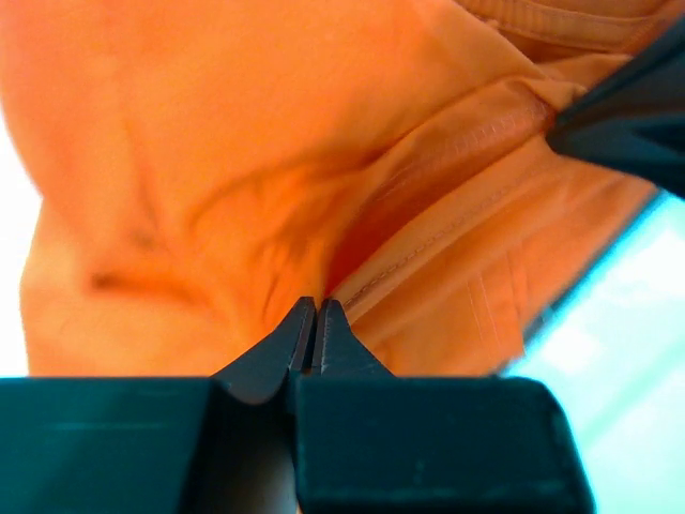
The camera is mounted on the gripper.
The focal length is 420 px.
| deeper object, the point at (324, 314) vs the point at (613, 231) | The point at (613, 231). |
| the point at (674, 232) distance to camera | 200 millimeters. |
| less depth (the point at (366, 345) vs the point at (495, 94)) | The point at (495, 94). |
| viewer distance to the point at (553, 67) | 148 millimeters. |
